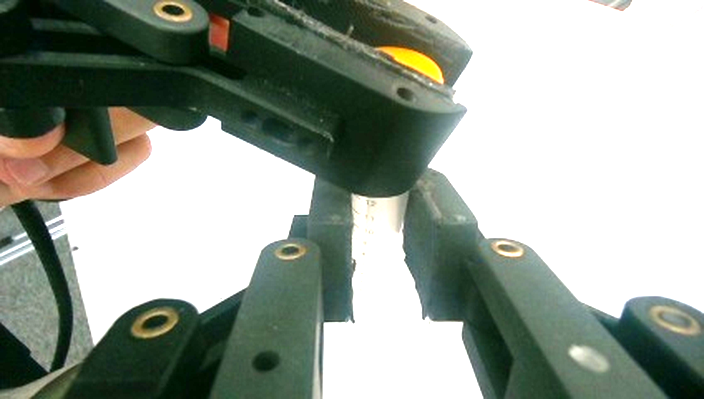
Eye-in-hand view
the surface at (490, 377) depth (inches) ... 3.1
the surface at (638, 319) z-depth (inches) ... 2.6
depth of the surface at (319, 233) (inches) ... 3.5
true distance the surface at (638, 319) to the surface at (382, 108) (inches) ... 2.5
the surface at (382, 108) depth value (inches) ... 1.9
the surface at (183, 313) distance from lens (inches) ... 2.7
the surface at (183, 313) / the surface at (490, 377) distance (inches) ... 2.6
